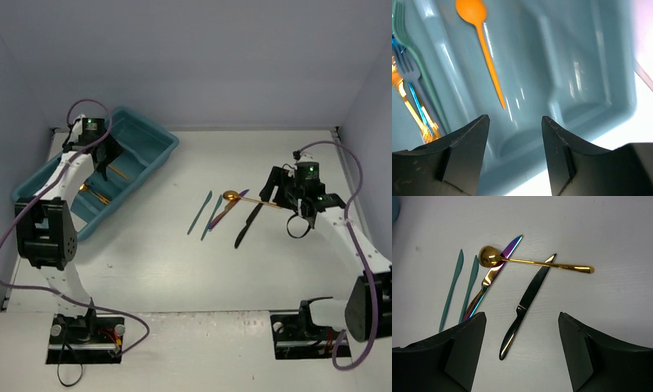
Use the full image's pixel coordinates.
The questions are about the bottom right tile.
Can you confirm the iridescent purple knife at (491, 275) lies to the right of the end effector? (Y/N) N
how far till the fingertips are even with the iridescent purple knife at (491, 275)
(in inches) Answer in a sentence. Ignoring sideways offset, the iridescent purple knife at (491, 275) is ahead of the fingertips along the gripper's axis by 5.4 in.
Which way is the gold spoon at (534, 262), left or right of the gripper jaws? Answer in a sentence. Compared with the jaws, the gold spoon at (534, 262) is off to the right.
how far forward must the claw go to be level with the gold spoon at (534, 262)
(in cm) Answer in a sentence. Measured along the approach axis, the fingertips are short of the gold spoon at (534, 262) by 13.1 cm.
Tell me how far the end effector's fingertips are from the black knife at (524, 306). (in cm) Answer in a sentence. The separation between the fingertips and the black knife at (524, 306) measures 13.2 cm.
